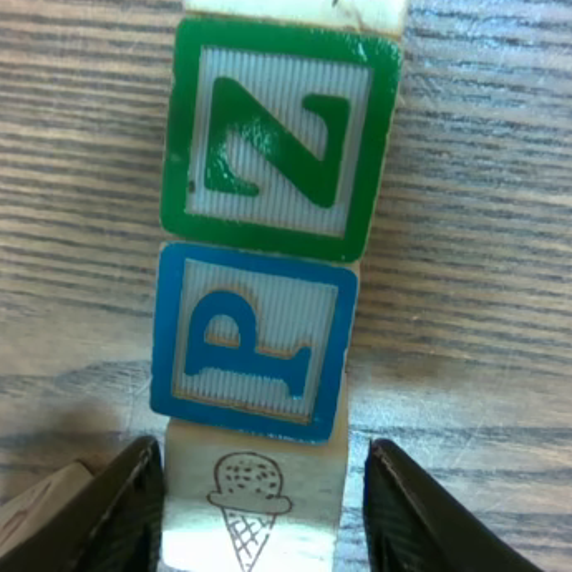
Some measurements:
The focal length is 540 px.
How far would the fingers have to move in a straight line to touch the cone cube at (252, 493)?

0.5 cm.

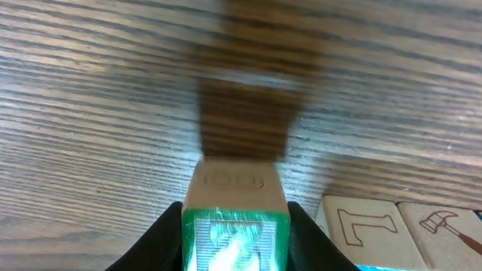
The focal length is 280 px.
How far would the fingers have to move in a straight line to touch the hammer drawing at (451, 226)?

8.3 cm.

